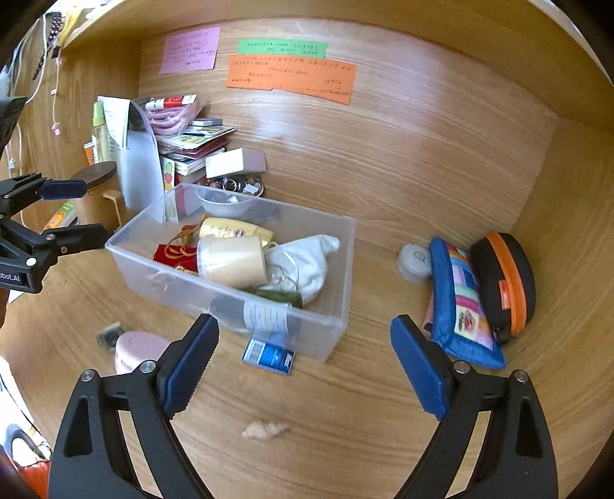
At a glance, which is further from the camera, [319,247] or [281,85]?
[281,85]

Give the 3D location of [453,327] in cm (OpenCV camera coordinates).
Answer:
(16.0, 7.8, 20.9)

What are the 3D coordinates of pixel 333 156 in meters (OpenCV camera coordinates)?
(0.045, -0.150, 0.335)

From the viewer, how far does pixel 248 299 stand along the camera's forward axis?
180 millimetres

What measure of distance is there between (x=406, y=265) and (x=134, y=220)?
378 mm

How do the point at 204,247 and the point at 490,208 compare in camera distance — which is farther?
the point at 490,208

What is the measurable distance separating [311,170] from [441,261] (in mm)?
242

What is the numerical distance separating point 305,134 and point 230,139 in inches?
5.44

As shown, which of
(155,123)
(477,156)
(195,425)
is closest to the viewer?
(195,425)

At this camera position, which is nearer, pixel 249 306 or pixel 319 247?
pixel 249 306

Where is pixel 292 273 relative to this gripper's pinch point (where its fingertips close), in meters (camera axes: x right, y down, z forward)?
(-0.013, -0.017, 0.122)

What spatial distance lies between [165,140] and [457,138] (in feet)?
1.380

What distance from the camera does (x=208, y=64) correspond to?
0.286m

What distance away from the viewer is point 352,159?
12.97 inches

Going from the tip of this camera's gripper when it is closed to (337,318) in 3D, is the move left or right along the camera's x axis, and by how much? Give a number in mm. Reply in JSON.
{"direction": "right", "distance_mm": 25}

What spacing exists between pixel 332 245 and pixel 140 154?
1.084ft

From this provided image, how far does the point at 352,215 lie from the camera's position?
380 millimetres

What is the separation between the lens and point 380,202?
0.352 m

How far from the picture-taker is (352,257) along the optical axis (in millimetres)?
235

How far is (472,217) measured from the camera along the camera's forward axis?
0.990 ft

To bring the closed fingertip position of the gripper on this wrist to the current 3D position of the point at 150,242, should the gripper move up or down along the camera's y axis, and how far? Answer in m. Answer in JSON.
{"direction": "up", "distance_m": 0.053}

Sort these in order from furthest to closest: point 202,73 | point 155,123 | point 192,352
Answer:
point 202,73 > point 155,123 > point 192,352

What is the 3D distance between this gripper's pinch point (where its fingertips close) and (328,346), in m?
0.084

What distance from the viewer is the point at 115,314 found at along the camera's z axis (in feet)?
0.683

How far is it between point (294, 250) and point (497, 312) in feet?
0.821

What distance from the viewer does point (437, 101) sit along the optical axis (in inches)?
9.14

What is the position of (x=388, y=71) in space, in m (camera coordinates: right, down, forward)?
(0.114, -0.246, 0.232)
